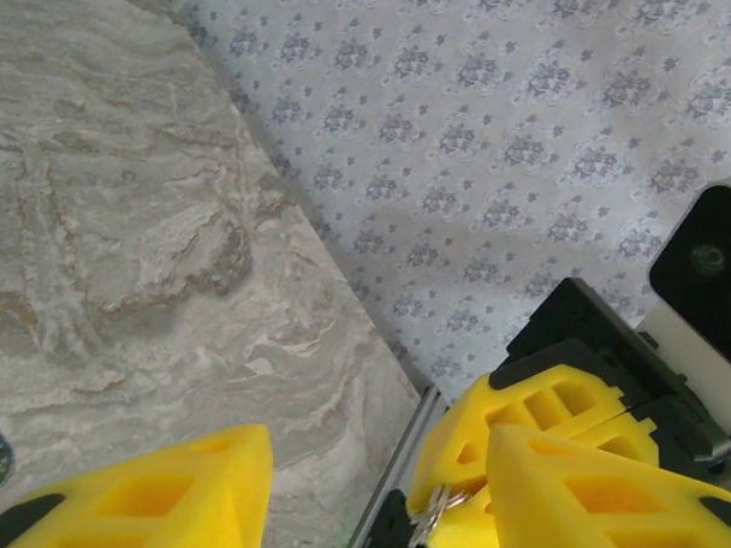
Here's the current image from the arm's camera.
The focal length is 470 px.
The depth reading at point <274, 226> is 0.618 metres.
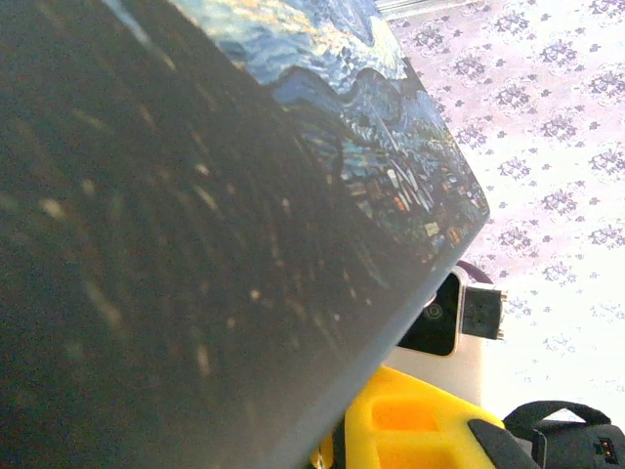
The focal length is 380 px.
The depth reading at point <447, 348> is 0.182 metres.
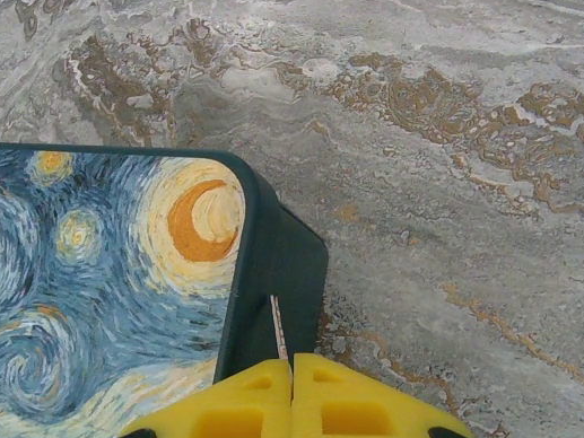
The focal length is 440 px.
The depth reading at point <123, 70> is 0.230 metres.
